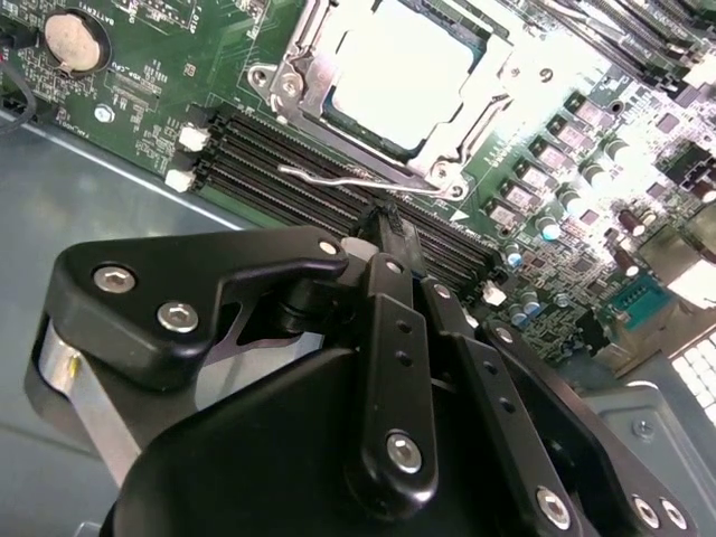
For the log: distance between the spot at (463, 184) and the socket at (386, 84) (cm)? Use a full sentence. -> The real-world distance between the spot at (463, 184) and the socket at (386, 84) is approximately 5.6 cm.
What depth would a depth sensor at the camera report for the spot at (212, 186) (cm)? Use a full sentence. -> Measured from the camera, the spot at (212, 186) is 19.8 cm away.
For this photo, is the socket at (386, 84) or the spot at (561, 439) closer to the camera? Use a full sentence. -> In the comparison between the socket at (386, 84) and the spot at (561, 439), the closer to the camera is the spot at (561, 439).
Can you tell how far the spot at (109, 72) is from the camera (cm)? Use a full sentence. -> In this image, the depth of the spot at (109, 72) is roughly 17.6 cm.
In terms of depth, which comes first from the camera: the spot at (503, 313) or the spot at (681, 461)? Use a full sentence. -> Of the spot at (503, 313) and the spot at (681, 461), nearest the camera position is the spot at (681, 461).
